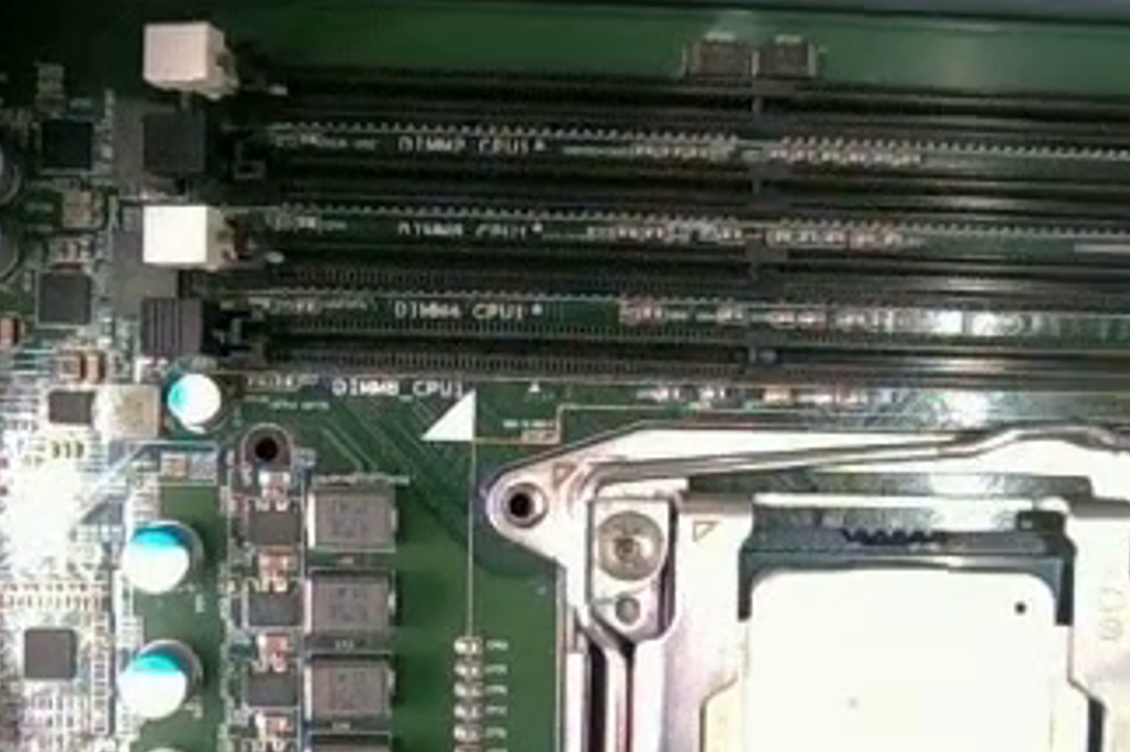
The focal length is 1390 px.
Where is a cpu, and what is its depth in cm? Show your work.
Position in the image: (893, 736)
Endpoints: (729, 738), (1058, 738)
Apparent size = 1058 - 729 = 329 px
True size: about 4.2 cm
Depth = focal length * true size / apparent size = 1390 * 4.2 / 329 = 17.7 cm
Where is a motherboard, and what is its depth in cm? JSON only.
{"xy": [57, 554], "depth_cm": 17.5}
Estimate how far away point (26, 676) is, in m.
0.175
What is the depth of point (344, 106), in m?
0.172
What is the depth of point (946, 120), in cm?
17.6
